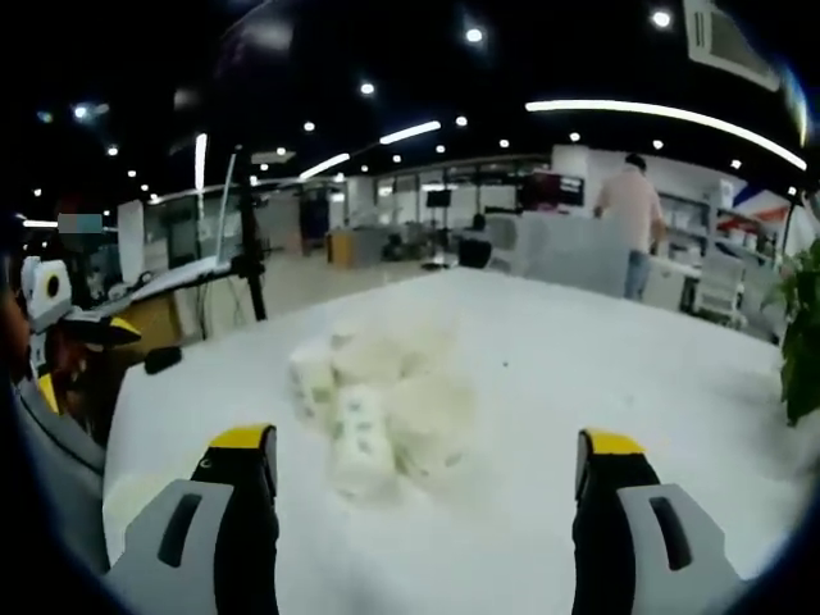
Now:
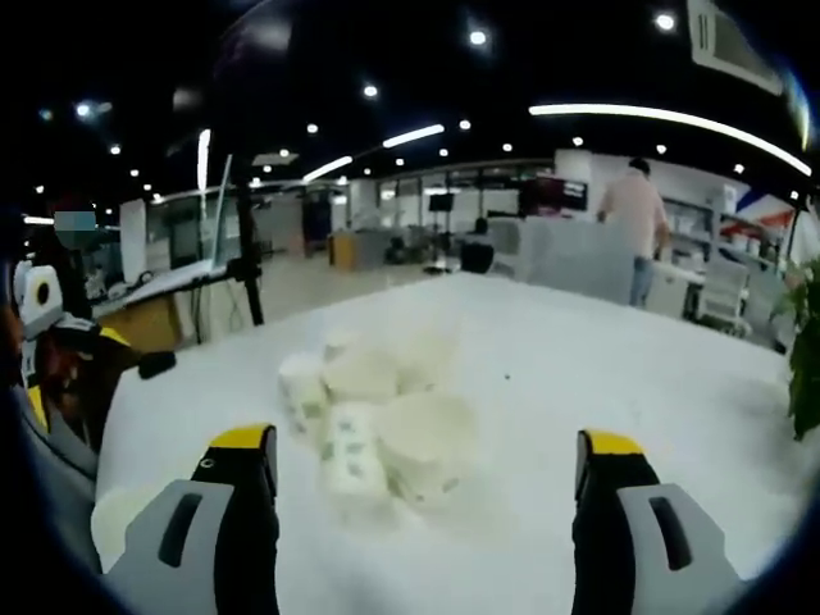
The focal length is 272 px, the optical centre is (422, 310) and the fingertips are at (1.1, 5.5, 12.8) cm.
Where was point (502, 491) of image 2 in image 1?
[502, 470]
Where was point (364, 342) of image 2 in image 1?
[370, 332]
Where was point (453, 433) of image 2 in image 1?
[455, 413]
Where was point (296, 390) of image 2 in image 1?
[306, 375]
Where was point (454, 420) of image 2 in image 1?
[455, 402]
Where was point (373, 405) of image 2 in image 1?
[379, 388]
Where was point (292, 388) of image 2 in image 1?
[302, 374]
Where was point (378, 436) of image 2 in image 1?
[386, 415]
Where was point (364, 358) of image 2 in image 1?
[369, 347]
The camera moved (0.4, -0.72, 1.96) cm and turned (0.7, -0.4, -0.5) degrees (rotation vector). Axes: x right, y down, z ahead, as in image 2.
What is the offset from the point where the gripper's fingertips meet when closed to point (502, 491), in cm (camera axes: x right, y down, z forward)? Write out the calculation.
Match in image 1: (502, 470)
Lens distortion: too large to triangulate
Estimated depth: about 19.6 cm
Right of the camera: about 7.2 cm
Down from the camera: about 16.1 cm
Offset = (right, down, depth) - fingertips = (7.2, 16.1, 19.6) - (1.1, 5.5, 12.8) = (6.1, 10.6, 6.8) cm
If I closed now, would that point be between the fingertips? no
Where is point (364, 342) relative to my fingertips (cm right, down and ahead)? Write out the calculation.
Match in image 1: (370, 332)
Lens distortion: small
Corrected for the turn = (370, 332) rotated by (-0.7, 0.4, 0.5) degrees = (372, 335)
Shift in x = 372 - 364 = 8 px, too small to triangulate
Estimated depth: about 30.3 cm
Right of the camera = (x - centre x) * depth / focal length = (364 - 422) * 30.3 / 272 = -6.5 cm
Down from the camera = (y - centre y) * depth / focal length = (342 - 310) * 30.3 / 272 = 3.6 cm
Offset = (right, down, depth) - fingertips = (-6.5, 3.6, 30.3) - (1.1, 5.5, 12.8) = (-7.6, -1.9, 17.5) cm
If I closed now, would that point be between the fingertips? no
